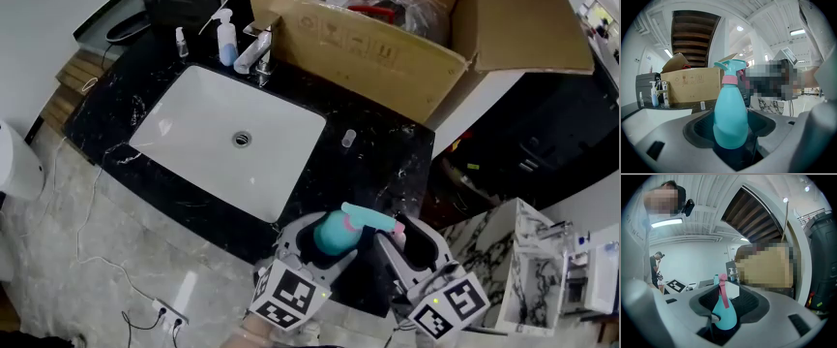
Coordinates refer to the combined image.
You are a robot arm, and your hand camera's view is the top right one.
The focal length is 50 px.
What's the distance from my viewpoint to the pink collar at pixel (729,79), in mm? 81
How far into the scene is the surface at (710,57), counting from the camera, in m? 1.663
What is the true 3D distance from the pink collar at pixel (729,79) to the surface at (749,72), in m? 0.053
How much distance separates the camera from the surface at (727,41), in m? 0.733
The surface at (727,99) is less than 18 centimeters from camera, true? Yes
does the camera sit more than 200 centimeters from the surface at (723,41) No
